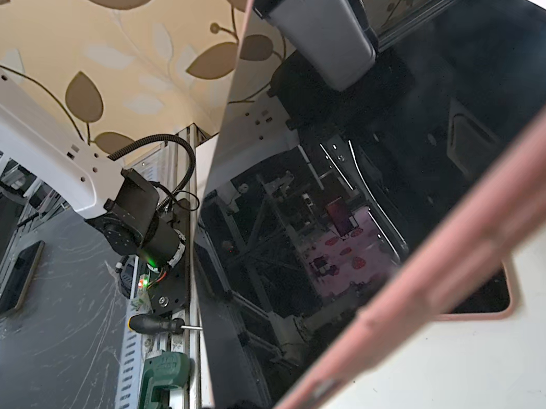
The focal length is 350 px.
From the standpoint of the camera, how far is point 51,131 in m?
0.362

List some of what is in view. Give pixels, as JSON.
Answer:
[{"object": "pink phone case", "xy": [498, 225]}]

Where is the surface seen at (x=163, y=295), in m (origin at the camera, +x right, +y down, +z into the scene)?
(-0.156, 0.123, 0.485)

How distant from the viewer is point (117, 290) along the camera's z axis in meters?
0.555

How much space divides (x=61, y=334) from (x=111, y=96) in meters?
0.424

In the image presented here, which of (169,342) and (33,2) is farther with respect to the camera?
(33,2)

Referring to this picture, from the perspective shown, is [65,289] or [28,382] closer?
[28,382]

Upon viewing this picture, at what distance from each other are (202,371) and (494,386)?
290 millimetres

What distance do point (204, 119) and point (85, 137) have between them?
0.254 meters

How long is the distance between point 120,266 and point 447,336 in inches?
18.86

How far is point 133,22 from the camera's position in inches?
23.91

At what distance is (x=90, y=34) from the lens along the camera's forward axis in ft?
1.994

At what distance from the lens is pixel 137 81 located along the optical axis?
0.673m

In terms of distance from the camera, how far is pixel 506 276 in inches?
12.51

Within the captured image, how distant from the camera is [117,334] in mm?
497

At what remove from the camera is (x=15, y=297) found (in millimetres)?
679

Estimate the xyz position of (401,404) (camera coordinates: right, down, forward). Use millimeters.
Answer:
(109, 161, 297)

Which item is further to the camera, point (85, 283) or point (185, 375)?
point (85, 283)
